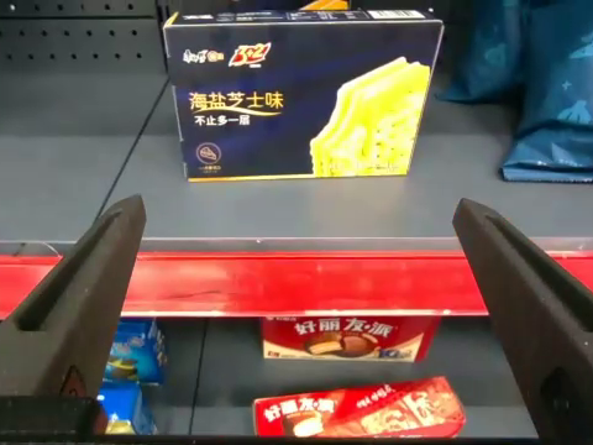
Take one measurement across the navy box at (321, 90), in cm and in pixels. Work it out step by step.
Physical span ≈ 17.9 cm
Edges: (172, 95), (429, 88)
Apparent span = sqrt((429 - 172)^2 + (95 - 88)^2) = 257 px
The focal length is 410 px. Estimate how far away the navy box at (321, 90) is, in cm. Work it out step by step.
Depth = focal length * physical span / apparent span = 410 * 17.9 / 257 = 28.6 cm
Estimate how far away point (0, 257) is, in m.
0.245
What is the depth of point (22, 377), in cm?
6.5
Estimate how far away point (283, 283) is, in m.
0.250
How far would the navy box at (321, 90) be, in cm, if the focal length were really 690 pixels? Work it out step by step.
Depth = focal length * physical span / apparent span = 690 * 17.9 / 257 = 48.1 cm
